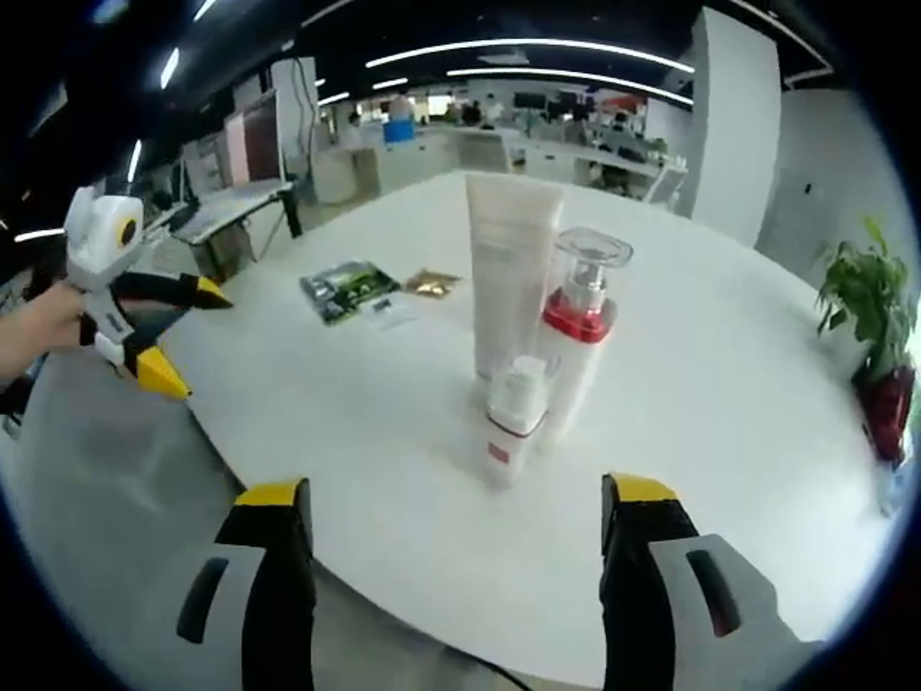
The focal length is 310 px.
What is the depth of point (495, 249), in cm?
17.5
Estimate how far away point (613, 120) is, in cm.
290.5
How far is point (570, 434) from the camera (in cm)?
24.2
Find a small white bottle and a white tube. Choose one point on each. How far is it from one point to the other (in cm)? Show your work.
Small white bottle: at (520, 392), depth ≈ 14.4 cm
White tube: at (513, 212), depth ≈ 15.7 cm
Gap across the image ≈ 9.7 cm
Depth gap = 15.7 - 14.4 = 1.3 cm
Distance = √(gap across the image² + depth gap²) = √(9.7² + 1.3²) = 9.8 cm
